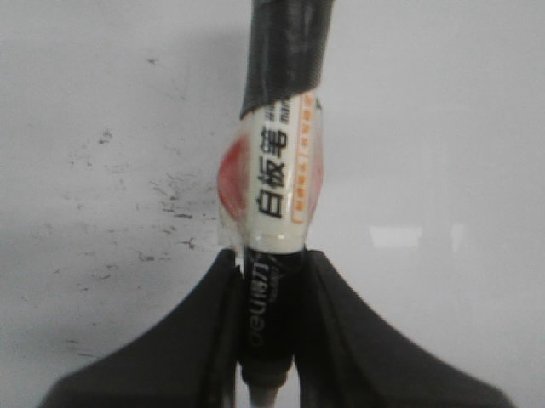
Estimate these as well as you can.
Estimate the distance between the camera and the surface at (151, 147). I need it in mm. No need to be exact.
185
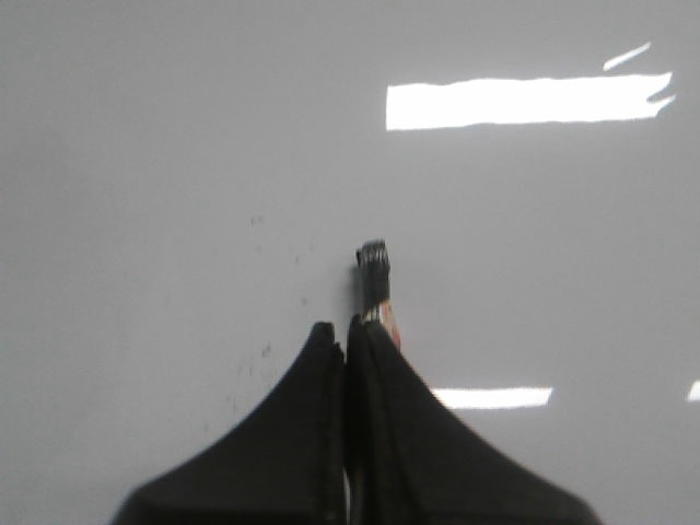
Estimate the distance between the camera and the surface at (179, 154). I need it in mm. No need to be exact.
419
